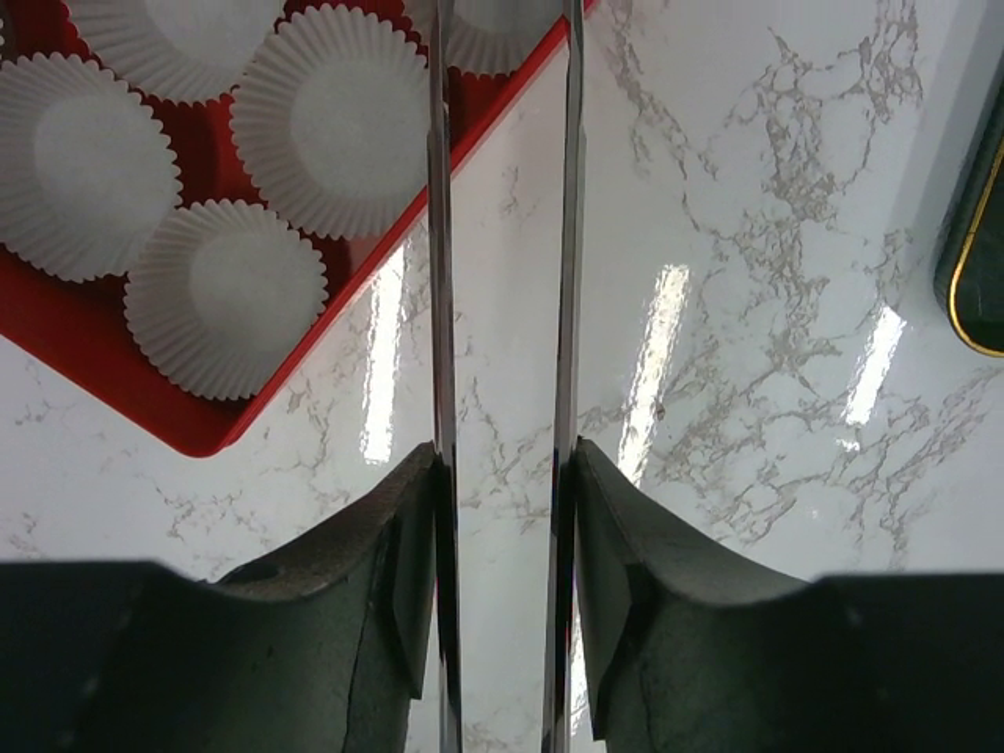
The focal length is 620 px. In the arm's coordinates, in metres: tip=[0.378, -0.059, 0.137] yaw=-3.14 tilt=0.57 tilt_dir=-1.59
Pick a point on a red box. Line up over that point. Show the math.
Red box: at (94, 336)
Spot straight below the gripper: (503, 332)
Offset right in the picture ≈ -0.153 m
Offset up in the picture ≈ 0.009 m
Picture right, in the arm's axes = (cos(yaw), sin(yaw)) = (cos(-3.14), sin(-3.14)) = (-1.000, -0.002)
Picture up, in the arm's axes = (-sin(yaw), cos(yaw)) = (0.002, -1.000)
Move = offset right · picture right + offset up · picture up = -0.153 · (-1.000, -0.002) + 0.009 · (0.002, -1.000) = (0.153, -0.009) m
Goal = tip + move = (0.378, -0.059) + (0.153, -0.009) = (0.531, -0.068) m
Length of the move = √(0.153² + (-0.009)²) = 0.153 m
Lined up before the move (within 0.02 m)? 0.153 ≥ 0.02, so no
